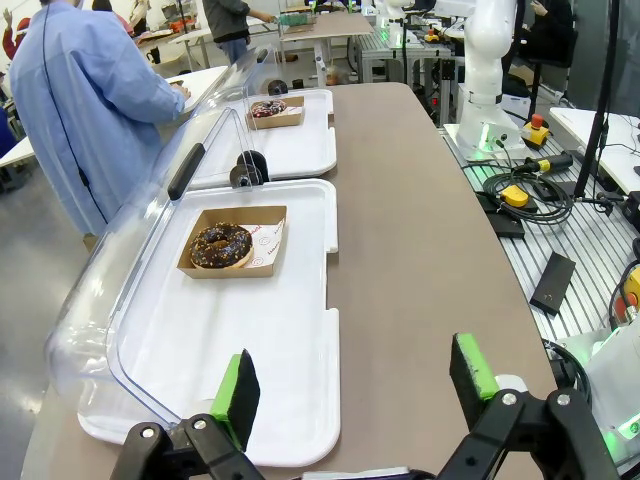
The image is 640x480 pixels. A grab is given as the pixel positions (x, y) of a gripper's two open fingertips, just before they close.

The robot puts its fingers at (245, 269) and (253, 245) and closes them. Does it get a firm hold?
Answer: No

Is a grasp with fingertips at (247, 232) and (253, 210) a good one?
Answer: Yes

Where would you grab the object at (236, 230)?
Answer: [[244, 280], [254, 236]]

